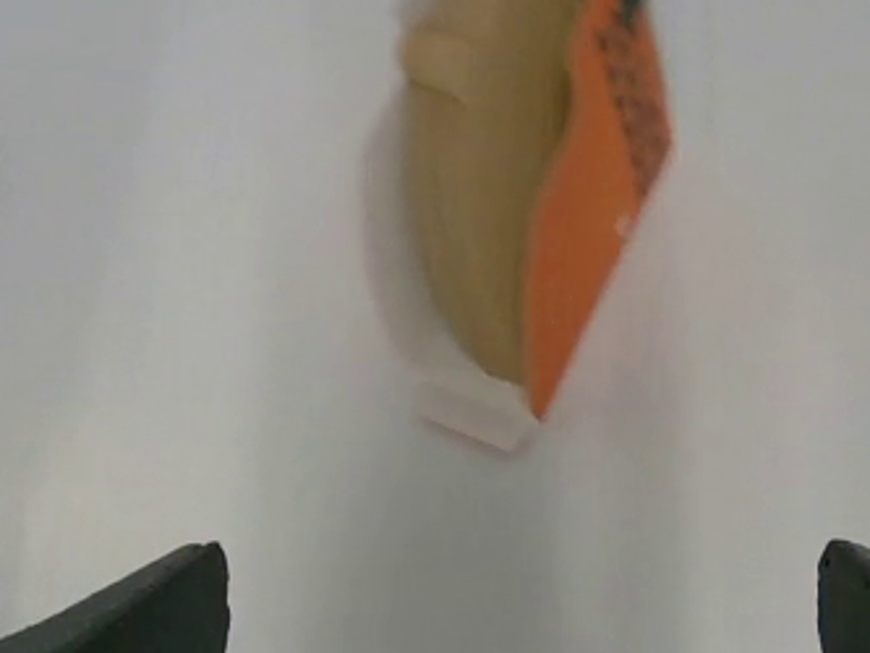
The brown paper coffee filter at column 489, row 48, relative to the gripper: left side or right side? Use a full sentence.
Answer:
The brown paper coffee filter at column 489, row 48 lies to the gripper's left.
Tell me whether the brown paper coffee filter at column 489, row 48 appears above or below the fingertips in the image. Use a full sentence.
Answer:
In the image, the brown paper coffee filter at column 489, row 48 is above the fingertips.
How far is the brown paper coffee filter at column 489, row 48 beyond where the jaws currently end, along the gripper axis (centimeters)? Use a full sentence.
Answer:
Counting only the direction the gripper points, the brown paper coffee filter at column 489, row 48 is ahead of the jaw tips by 22.0 centimetres.
